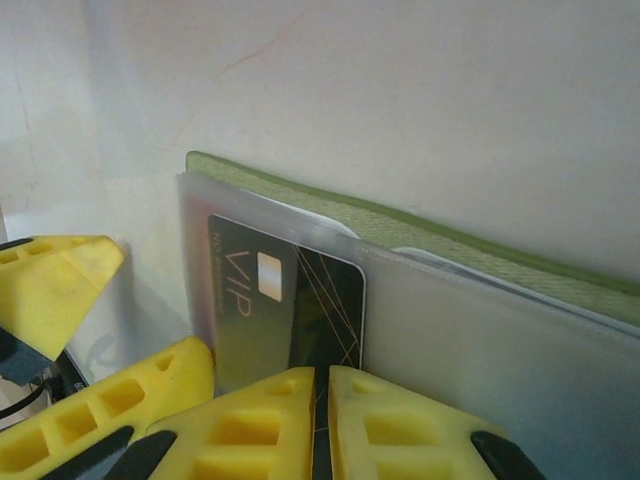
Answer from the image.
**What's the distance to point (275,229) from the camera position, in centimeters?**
The camera is 9.8 centimeters from point (275,229).

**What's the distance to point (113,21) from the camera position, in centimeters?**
The camera is 15.9 centimeters from point (113,21).

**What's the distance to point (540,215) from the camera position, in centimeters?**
The camera is 6.5 centimeters from point (540,215).

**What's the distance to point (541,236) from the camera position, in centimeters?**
The camera is 6.5 centimeters from point (541,236).

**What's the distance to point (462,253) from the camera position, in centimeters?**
The camera is 7.3 centimeters from point (462,253).

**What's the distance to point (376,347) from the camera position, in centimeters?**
The camera is 8.8 centimeters from point (376,347).

